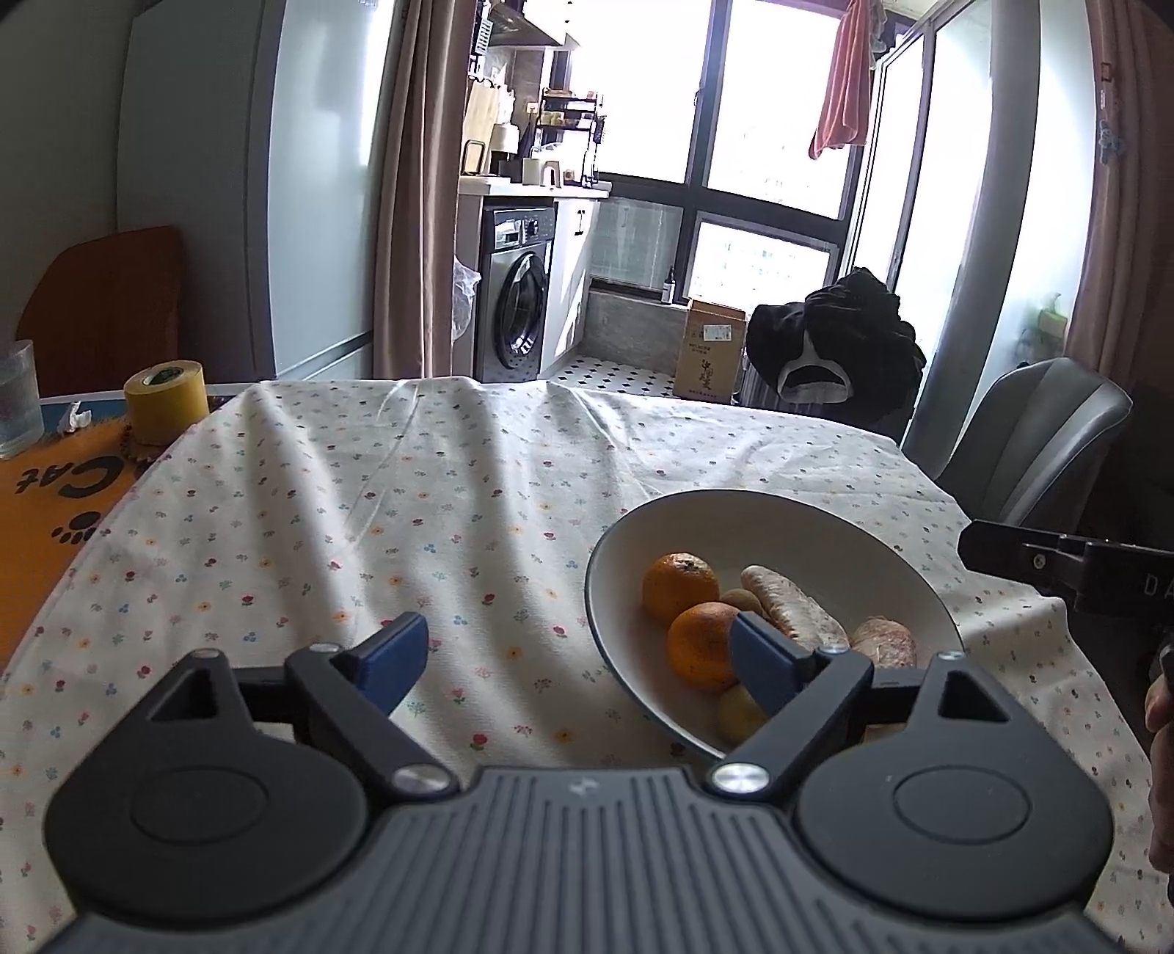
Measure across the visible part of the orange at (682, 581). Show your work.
Actual size ≈ 3.8 cm
Endpoints: (642, 602), (710, 567)
Apparent size = √((710 − 642)² + (602 − 567)²) = 76 px
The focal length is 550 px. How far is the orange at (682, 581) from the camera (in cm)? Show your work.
Depth = focal length × actual size / apparent size = 550 × 3.8 / 76 = 27.5 cm
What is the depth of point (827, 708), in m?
0.073
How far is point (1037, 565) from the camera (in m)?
0.142
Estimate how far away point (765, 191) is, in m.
2.365
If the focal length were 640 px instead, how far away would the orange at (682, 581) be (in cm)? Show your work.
Depth = focal length × actual size / apparent size = 640 × 3.8 / 76 = 32.0 cm
